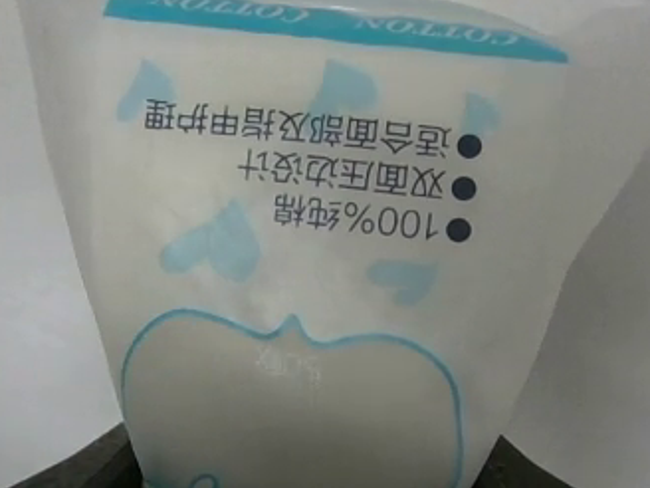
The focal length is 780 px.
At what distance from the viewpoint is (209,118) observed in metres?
0.102

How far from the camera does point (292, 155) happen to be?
0.102 meters

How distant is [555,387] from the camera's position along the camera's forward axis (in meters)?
0.202

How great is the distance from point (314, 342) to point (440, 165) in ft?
0.092

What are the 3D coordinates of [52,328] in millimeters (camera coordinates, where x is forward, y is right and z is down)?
(220, -77, 24)

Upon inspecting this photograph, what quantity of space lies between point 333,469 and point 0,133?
15.5 cm

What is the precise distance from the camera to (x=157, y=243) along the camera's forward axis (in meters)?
0.104

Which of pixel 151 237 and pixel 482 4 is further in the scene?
pixel 482 4

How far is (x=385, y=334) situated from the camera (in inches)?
3.98

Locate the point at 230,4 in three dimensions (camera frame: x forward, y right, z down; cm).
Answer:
(10.8, -1.3, -3.2)

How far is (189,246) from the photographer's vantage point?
0.337ft

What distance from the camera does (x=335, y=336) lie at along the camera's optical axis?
3.98 inches

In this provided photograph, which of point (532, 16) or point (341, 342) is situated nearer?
point (341, 342)

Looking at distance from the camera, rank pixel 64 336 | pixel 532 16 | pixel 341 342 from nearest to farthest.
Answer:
pixel 341 342
pixel 532 16
pixel 64 336

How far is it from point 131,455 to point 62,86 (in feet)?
0.169

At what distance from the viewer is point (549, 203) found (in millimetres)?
105

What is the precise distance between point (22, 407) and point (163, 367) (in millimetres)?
142

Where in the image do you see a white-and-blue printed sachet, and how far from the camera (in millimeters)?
(308, 322), 101 millimeters
